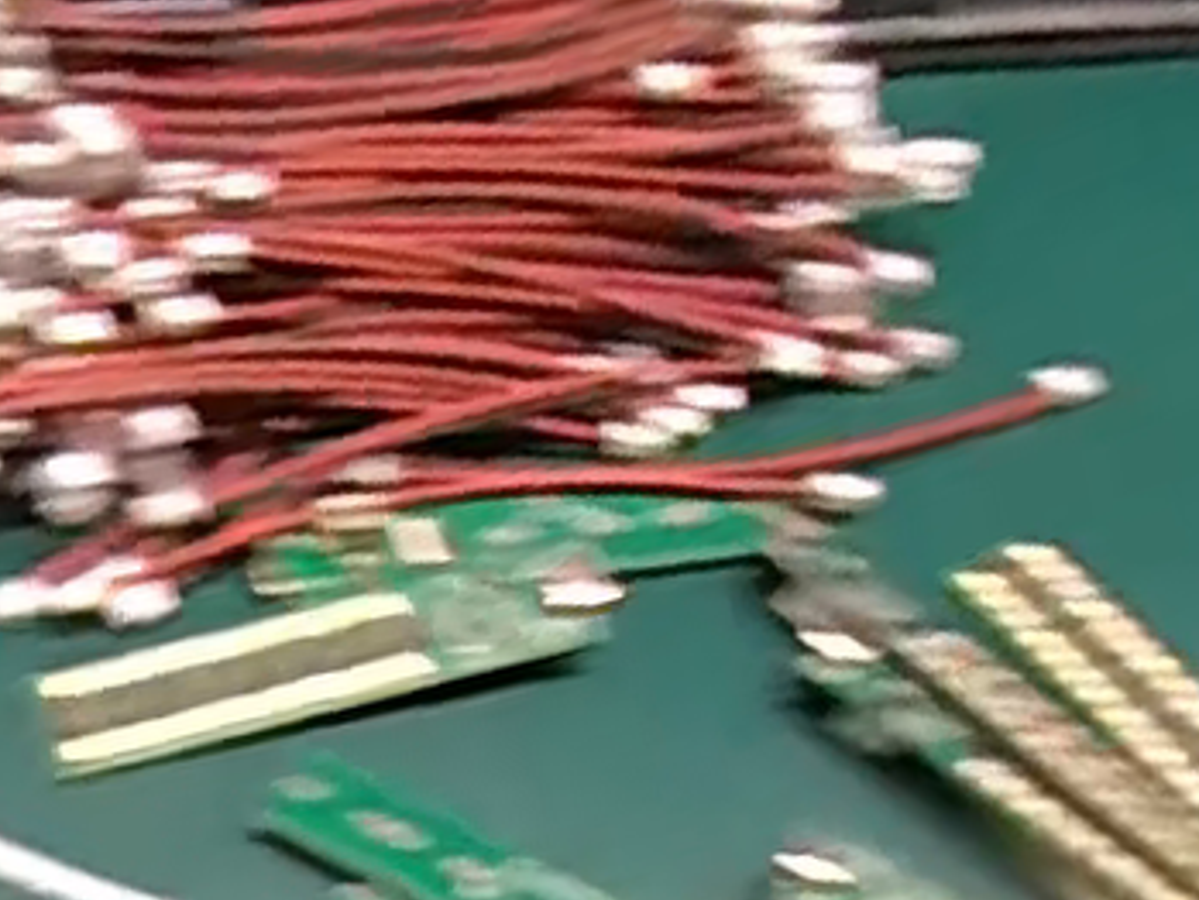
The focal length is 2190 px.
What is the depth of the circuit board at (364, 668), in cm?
32.5
